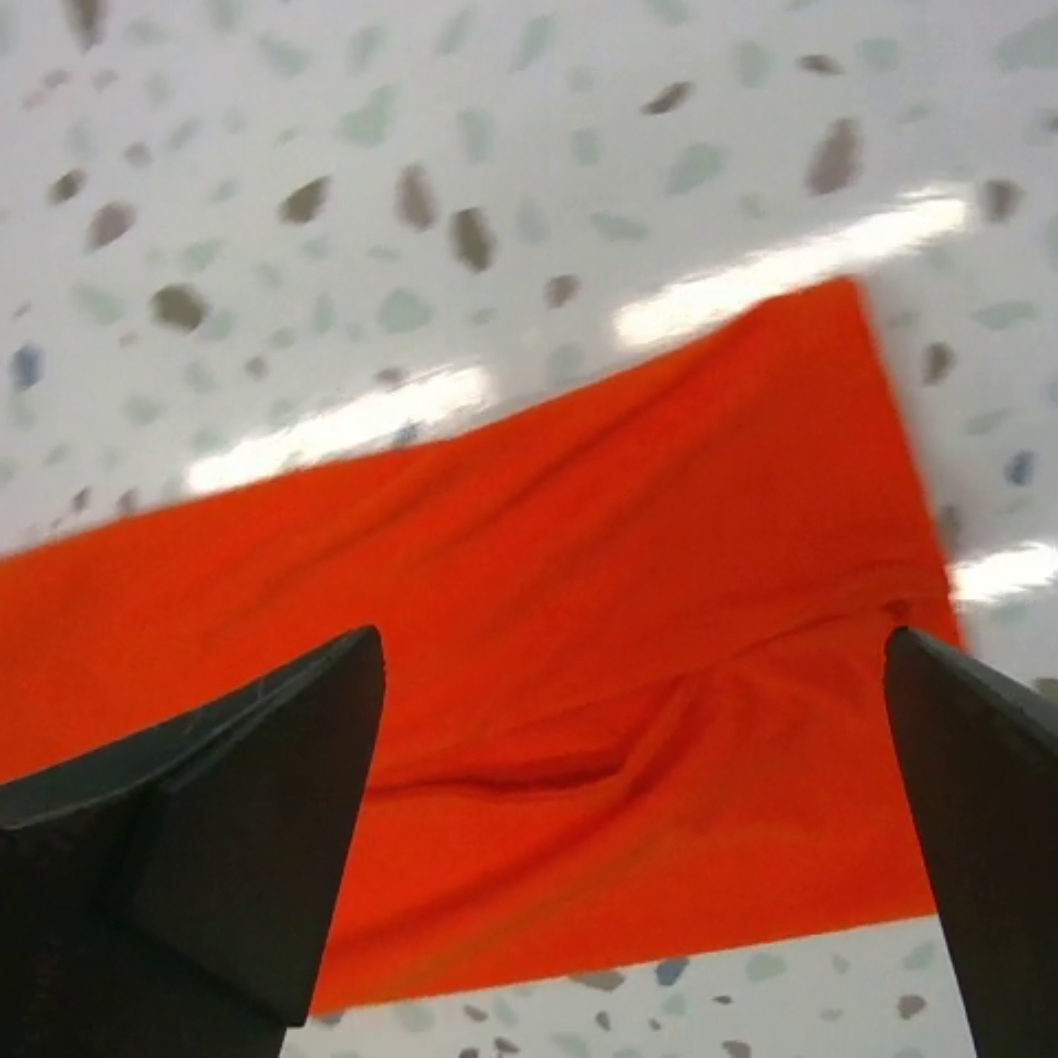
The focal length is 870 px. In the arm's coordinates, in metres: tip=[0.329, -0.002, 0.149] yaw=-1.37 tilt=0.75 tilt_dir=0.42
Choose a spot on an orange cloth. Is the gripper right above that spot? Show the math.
Orange cloth: at (633, 589)
Going straight down, the gripper lands at: (719, 534)
Gap right in the picture ≈ -0.029 m
Gap up in the picture ≈ -0.020 m
Picture right, in the arm's axes = (cos(yaw), sin(yaw)) = (cos(-1.37), sin(-1.37)) = (0.199, -0.980)
Picture up, in the arm's axes = (-sin(yaw), cos(yaw)) = (0.980, 0.199)
Move = gap right * picture right + gap up * picture up = -0.029 * (0.199, -0.980) + (-0.020) * (0.980, 0.199) = (-0.025, 0.024) m
Goal = tip + move = (0.329, -0.002) + (-0.025, 0.024) = (0.304, 0.022) m
Length of the move = sqrt((-0.025)^2 + 0.024^2) = 0.035 m
Lined up (within 0.02 m)? 0.035 >= 0.02, so no
